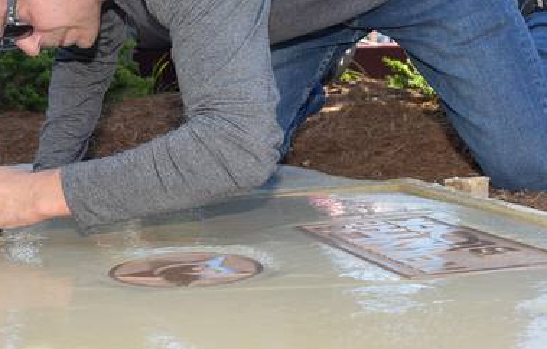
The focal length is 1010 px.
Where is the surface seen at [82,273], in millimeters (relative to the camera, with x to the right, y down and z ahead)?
(-347, 181, 1832)

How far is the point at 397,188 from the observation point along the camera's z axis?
274 centimetres

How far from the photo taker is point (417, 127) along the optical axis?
3.88m

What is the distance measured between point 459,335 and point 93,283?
668 mm

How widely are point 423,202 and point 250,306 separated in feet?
3.49

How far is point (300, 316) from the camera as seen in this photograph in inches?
58.8

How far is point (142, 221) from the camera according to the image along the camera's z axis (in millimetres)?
2371

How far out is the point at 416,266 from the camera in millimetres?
1791

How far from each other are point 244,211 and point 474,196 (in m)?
0.56

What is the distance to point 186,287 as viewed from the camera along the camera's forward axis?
1.69m

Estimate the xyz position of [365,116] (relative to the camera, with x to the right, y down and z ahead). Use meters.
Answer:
(0.37, -0.24, 4.14)

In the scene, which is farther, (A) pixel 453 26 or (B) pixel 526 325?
(A) pixel 453 26

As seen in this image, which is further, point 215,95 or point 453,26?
point 453,26

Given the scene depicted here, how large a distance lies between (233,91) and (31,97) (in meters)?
2.94

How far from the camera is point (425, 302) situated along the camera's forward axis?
155 cm

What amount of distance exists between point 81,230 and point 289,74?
1.21 metres

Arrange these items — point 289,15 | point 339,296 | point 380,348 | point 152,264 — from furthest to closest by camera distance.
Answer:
1. point 289,15
2. point 152,264
3. point 339,296
4. point 380,348

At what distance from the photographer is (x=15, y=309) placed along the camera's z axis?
159 centimetres

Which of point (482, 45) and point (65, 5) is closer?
point (65, 5)

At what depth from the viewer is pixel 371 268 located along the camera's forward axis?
70.3 inches

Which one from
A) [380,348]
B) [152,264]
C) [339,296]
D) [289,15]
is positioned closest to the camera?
[380,348]

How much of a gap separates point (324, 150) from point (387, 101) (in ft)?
2.12

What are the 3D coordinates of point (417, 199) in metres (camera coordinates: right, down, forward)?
(0.36, 0.06, 2.59)
